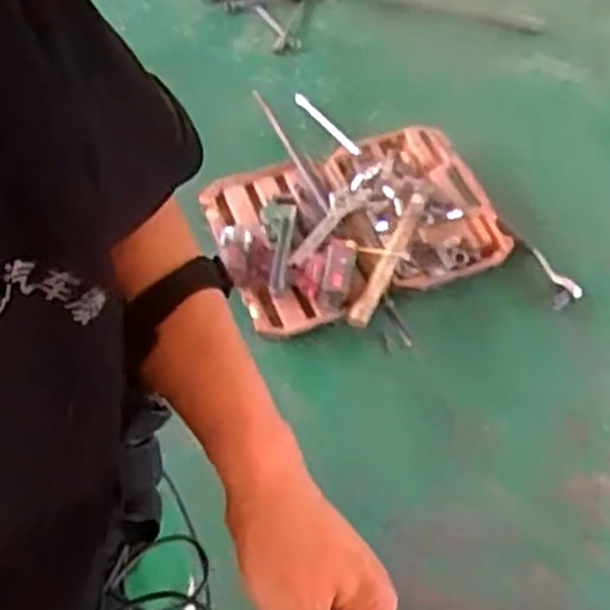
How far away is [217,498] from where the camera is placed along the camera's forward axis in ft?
3.00

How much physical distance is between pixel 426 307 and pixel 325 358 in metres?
0.23

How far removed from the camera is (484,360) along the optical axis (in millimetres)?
1649

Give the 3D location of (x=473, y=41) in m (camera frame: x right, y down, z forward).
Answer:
(0.404, -0.634, 2.049)

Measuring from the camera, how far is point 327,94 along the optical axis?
191.0 centimetres

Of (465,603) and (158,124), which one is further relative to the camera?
(465,603)

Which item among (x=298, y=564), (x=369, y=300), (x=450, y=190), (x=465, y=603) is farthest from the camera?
(x=450, y=190)

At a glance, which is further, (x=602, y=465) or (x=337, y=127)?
(x=337, y=127)

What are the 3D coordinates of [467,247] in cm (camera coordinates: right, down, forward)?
(32.8, -11.7, 171.6)

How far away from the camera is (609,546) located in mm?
1493

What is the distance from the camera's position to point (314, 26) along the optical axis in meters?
1.98

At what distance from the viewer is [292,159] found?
1.81 m

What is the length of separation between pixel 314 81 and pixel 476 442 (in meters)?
0.89

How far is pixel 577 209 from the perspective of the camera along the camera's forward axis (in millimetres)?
1823

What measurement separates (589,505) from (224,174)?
3.133 ft

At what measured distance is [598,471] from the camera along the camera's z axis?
1562mm

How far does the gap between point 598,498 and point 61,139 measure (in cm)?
143.3

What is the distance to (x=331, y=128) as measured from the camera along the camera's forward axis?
1.87 meters

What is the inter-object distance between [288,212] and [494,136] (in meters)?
0.52

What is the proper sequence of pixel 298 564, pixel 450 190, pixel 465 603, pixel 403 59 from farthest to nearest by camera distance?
pixel 403 59
pixel 450 190
pixel 465 603
pixel 298 564

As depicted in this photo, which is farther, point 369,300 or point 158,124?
point 369,300

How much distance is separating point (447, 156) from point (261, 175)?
0.40 m

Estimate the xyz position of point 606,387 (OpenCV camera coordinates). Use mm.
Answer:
(578, 158, 1642)
